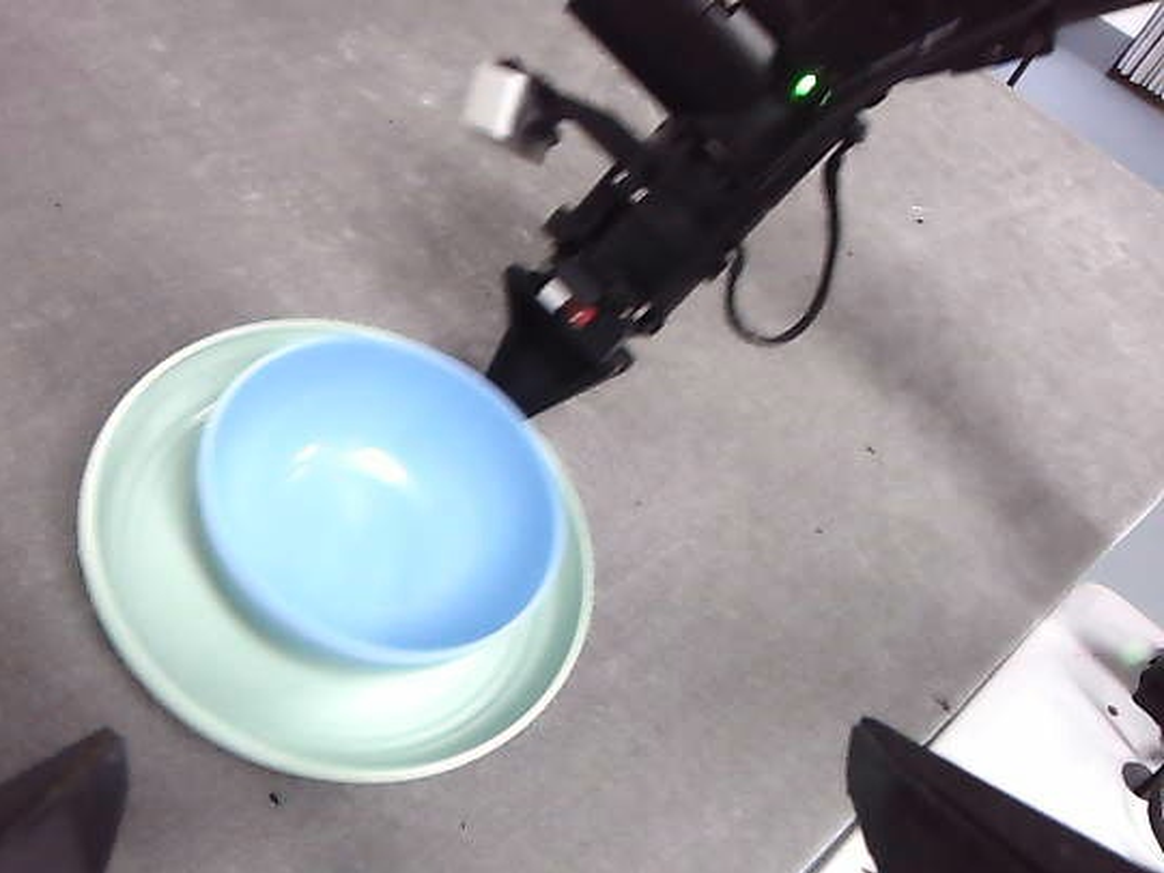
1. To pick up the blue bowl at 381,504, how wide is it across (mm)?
Roughly 144 mm.
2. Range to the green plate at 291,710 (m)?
Roughly 0.371 m.
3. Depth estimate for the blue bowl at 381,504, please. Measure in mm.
It's about 428 mm away.
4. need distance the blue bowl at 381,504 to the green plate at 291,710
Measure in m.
Estimated: 0.101 m.
